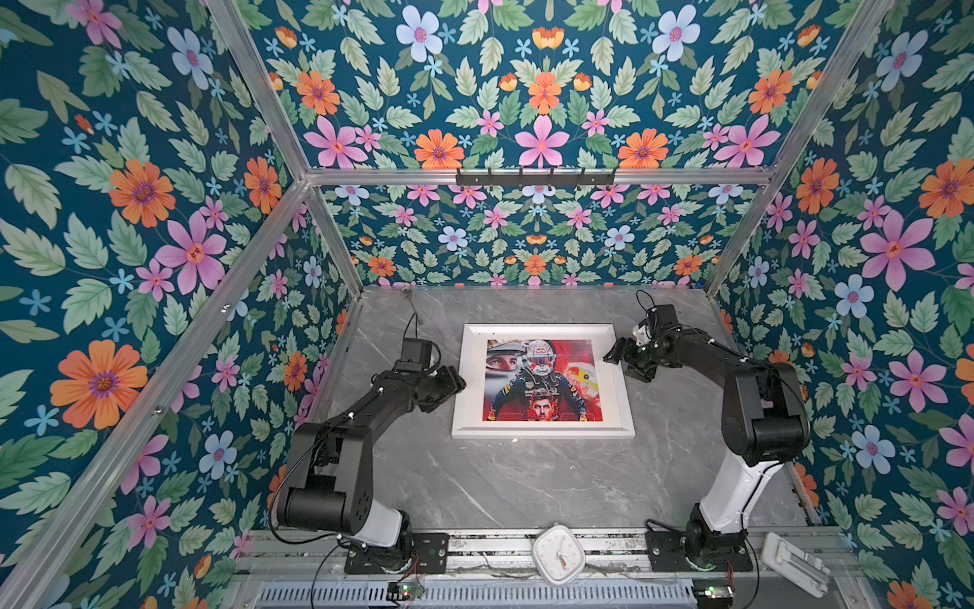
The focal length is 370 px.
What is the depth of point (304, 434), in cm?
46.3
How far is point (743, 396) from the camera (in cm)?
51.9
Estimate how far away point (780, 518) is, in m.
0.795
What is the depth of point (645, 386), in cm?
99.6
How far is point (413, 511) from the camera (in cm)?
81.1
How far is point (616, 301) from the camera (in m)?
1.199
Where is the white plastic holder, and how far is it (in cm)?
(779, 554), 72.8 cm
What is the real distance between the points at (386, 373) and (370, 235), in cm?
58.0
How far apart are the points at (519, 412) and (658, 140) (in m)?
0.744
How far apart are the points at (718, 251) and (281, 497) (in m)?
1.231
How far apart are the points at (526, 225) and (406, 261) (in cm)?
39.3
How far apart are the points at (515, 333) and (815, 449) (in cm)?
78.1
